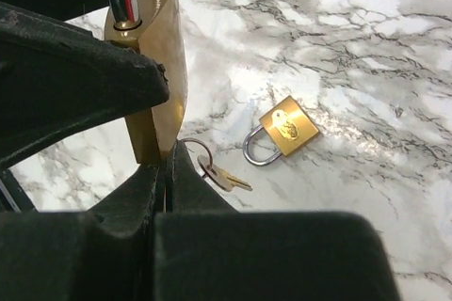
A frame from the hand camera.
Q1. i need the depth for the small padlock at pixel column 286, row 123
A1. 10.8 in

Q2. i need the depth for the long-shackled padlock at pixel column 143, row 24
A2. 3.6 in

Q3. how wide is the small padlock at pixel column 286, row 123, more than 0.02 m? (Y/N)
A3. Y

